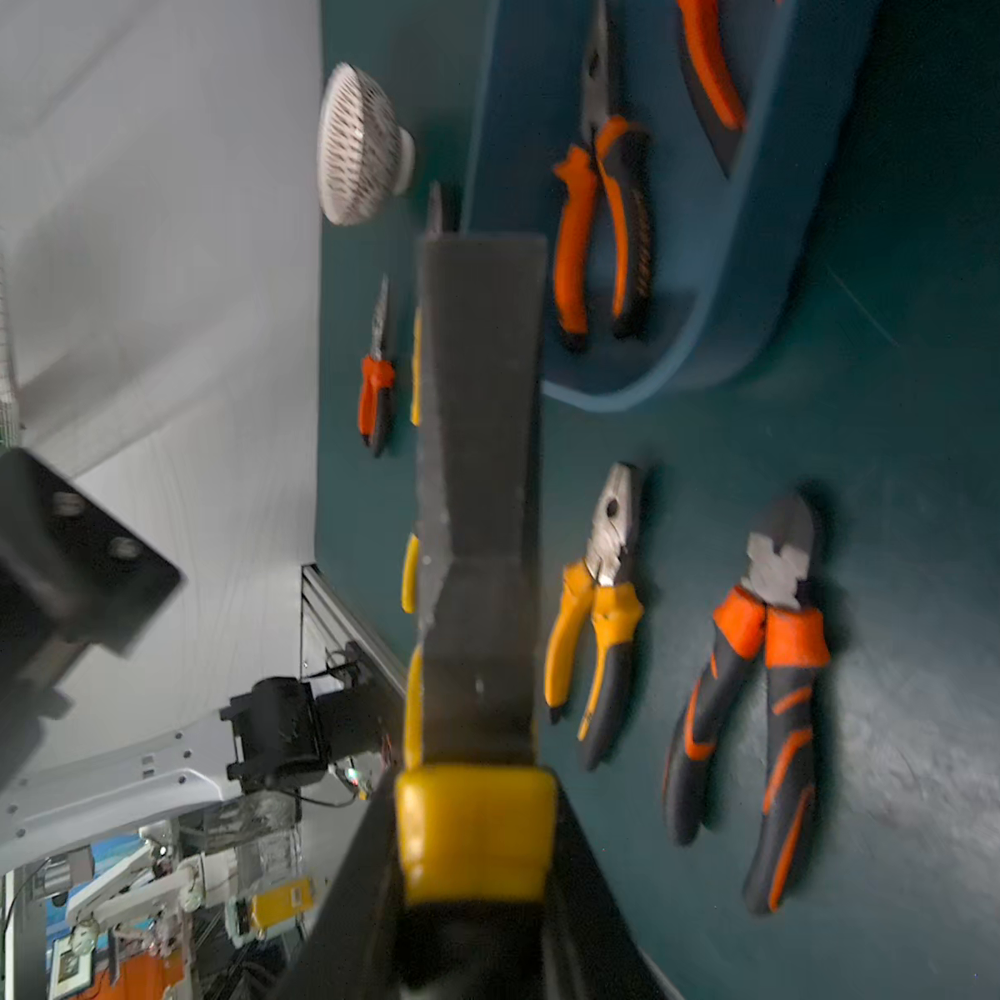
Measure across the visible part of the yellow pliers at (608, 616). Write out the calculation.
True size ~ 4.5 cm
Endpoints: (559, 608), (637, 621)
Apparent size = sqrt((637 - 559)**2 + (621 - 608)**2) = 79 px
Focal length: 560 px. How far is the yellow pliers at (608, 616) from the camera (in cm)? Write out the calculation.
Depth = focal length * true size / apparent size = 560 * 4.5 / 79 = 31.9 cm
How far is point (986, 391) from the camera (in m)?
0.17
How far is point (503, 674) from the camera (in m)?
0.07
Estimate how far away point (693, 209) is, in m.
0.26
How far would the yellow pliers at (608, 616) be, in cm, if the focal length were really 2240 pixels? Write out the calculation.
Depth = focal length * true size / apparent size = 2240 * 4.5 / 79 = 127.6 cm
